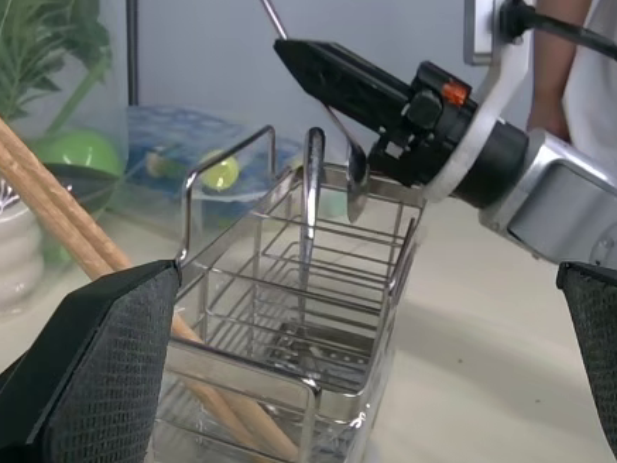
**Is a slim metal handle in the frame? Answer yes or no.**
Yes.

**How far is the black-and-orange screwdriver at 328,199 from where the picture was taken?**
I don't see the black-and-orange screwdriver anywhere in the frame.

